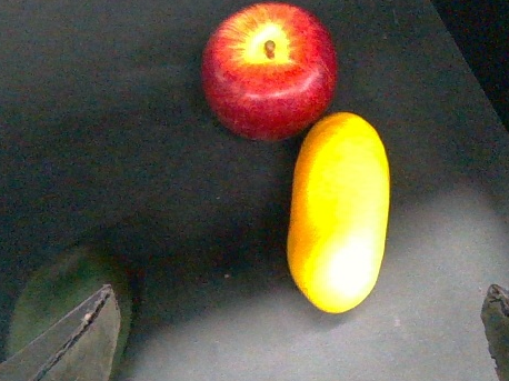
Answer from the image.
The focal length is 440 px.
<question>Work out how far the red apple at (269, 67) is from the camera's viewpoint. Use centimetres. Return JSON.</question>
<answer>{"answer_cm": 23.7}</answer>
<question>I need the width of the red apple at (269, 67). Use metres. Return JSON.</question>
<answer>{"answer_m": 0.075}</answer>
